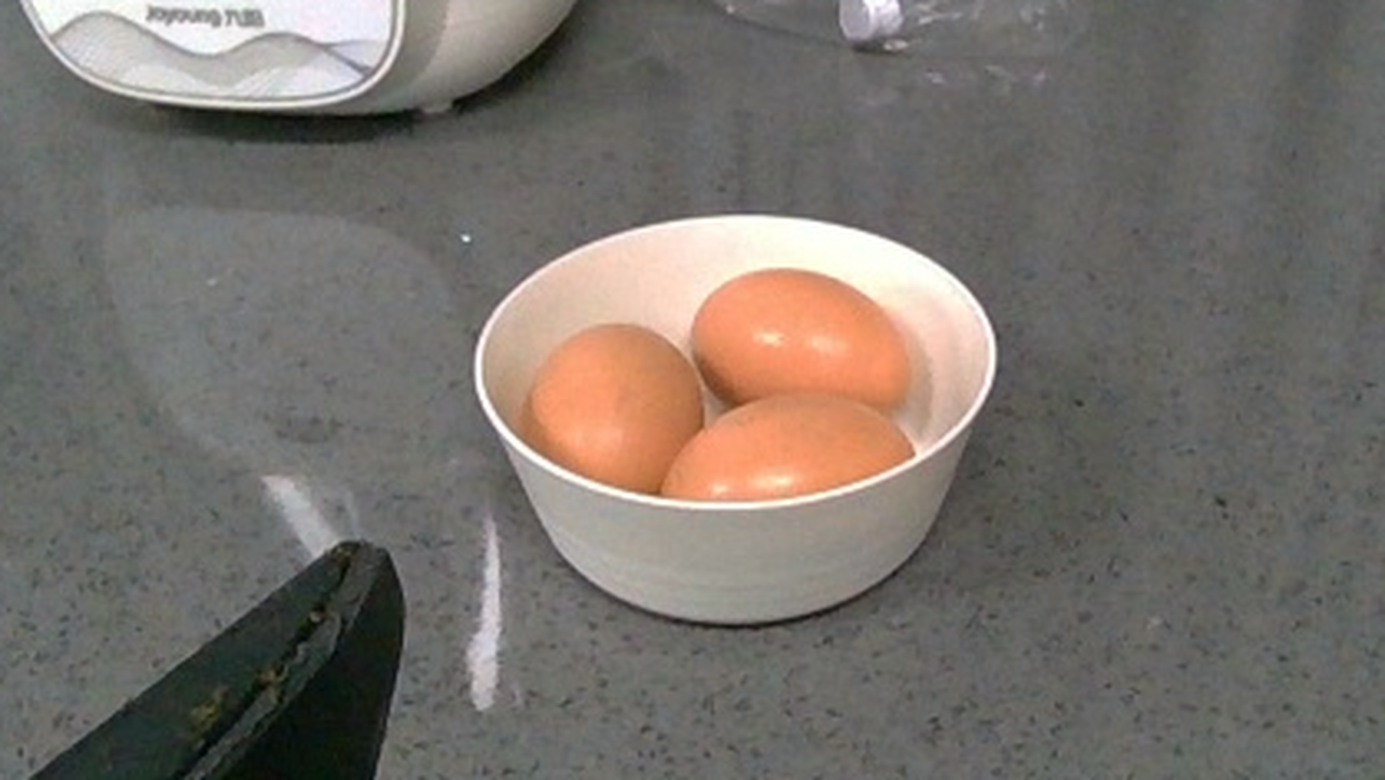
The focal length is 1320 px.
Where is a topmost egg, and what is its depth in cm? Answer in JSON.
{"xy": [781, 332], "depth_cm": 32.7}
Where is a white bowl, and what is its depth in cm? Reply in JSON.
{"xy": [788, 556], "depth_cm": 26.9}
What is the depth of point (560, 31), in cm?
61.1
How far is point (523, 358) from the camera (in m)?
0.31
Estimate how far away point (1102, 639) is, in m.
0.29
